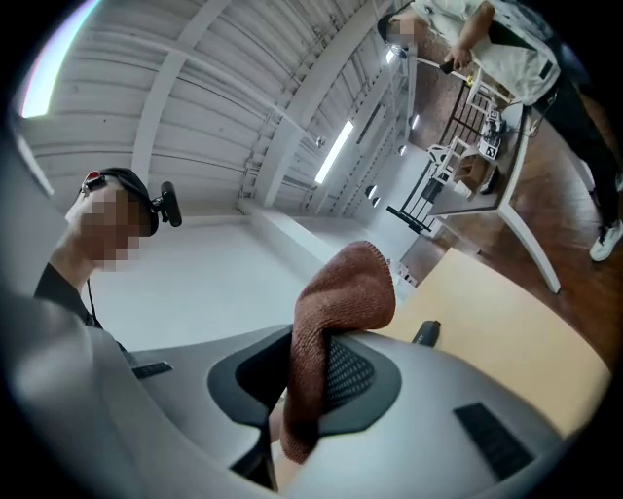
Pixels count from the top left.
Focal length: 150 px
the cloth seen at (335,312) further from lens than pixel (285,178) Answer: No.
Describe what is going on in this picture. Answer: A wide, round fisheye view shows a gripper with dark tips holding a folded brown cloth near a light wooden tabletop. A person with a camera mounted on their headgear is on the left, and another person stands by a cluttered table at the upper right. The room has a white beamed ceiling with strip lights and a brown floor.
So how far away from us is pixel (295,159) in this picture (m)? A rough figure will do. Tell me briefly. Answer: Around 2.2m.
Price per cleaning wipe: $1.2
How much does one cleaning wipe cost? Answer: One cleaning wipe costs $1.2.
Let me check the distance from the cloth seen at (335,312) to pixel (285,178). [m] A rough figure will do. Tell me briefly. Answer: Around 2.5m, point to point.
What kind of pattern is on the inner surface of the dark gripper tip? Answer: A grid of small raised bumps
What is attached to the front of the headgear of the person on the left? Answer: A small black camera
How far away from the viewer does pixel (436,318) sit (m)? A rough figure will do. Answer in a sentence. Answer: The camera is 0.4m from pixel (436,318).
